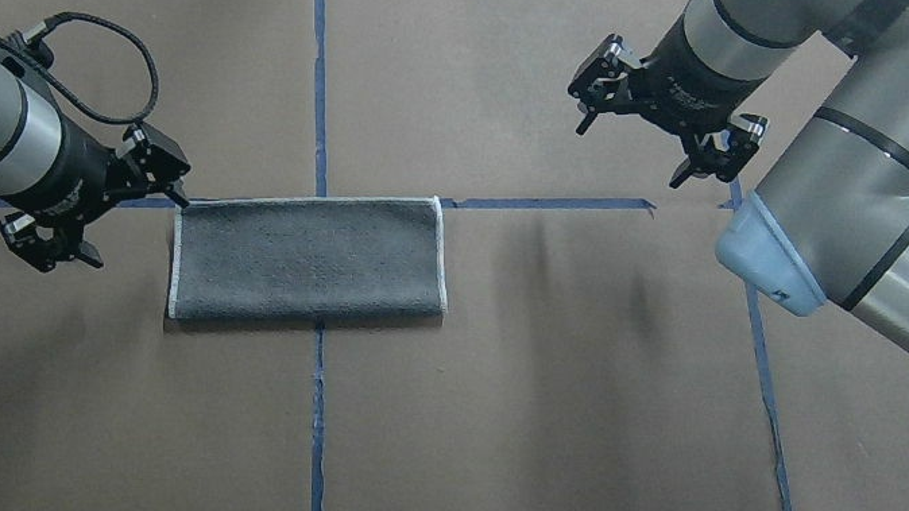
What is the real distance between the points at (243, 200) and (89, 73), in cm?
21.5
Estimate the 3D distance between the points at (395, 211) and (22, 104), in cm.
38.5
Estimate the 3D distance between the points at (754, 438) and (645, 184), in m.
0.257
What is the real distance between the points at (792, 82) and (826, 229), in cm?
45.9
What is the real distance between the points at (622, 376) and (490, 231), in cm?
18.0
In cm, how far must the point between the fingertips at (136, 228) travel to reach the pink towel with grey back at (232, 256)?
9.5
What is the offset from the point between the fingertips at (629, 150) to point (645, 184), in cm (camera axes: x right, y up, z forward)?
4.2, -1.7, 8.6
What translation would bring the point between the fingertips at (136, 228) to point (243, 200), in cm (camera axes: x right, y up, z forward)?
8.4, 3.3, 7.3
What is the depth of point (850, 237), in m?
0.551
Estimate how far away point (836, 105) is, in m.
0.563
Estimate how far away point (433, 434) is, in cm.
82.0
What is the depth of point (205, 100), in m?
0.936
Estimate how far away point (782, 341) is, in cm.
85.2
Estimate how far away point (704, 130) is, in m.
0.733
